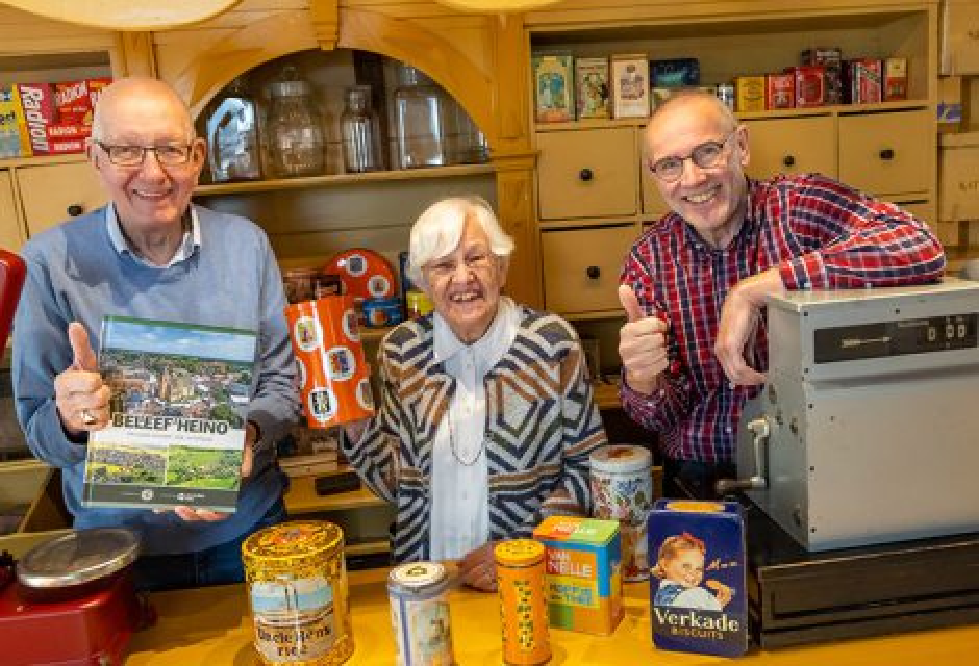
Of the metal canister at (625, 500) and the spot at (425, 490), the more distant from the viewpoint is the spot at (425, 490).
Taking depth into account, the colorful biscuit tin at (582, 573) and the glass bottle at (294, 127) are 2.02 m apart.
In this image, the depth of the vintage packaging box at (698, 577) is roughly 1.94 m.
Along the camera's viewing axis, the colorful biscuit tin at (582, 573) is 2.01 m out.
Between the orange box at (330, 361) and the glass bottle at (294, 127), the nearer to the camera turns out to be the orange box.
